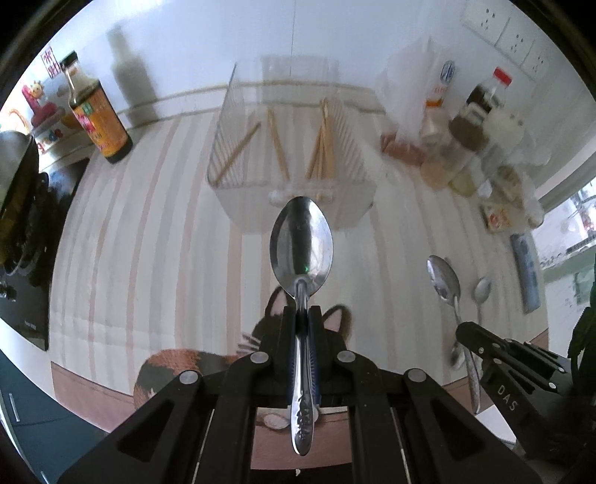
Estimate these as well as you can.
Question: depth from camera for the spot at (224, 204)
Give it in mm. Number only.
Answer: 193

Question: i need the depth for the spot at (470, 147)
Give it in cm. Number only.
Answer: 22.4

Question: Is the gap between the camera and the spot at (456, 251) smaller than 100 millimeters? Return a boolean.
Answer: false

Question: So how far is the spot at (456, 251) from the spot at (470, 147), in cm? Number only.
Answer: 15.4

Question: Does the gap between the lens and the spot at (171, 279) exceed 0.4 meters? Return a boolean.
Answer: false

